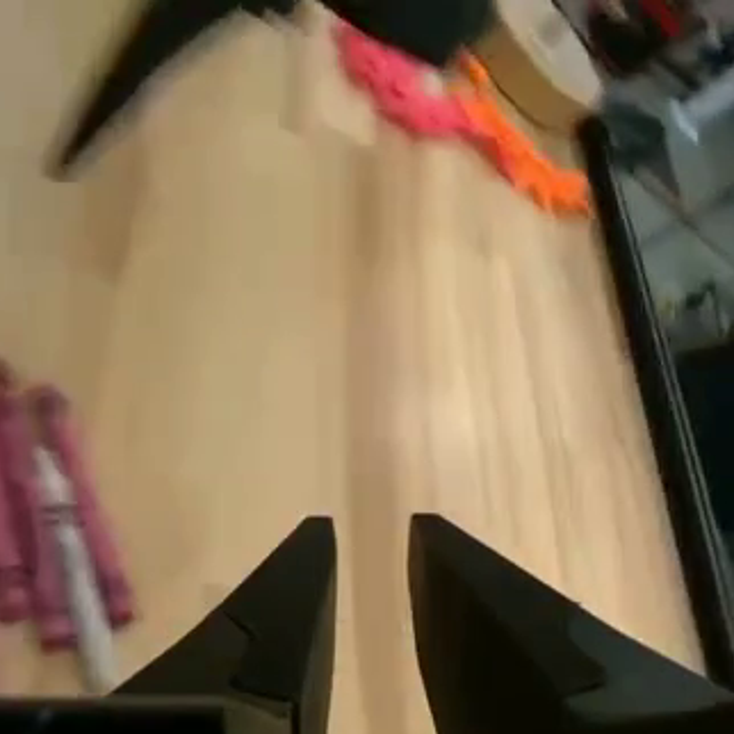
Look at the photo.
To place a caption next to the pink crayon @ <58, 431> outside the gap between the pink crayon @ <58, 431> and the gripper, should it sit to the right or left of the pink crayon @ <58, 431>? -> Left.
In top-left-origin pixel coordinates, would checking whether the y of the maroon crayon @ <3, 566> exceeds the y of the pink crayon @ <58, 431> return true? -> Yes.
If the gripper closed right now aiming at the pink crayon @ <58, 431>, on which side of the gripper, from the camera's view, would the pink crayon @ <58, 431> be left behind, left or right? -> Left.
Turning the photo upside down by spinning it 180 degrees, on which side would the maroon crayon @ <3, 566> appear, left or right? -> Right.
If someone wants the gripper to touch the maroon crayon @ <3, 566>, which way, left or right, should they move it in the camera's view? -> Left.
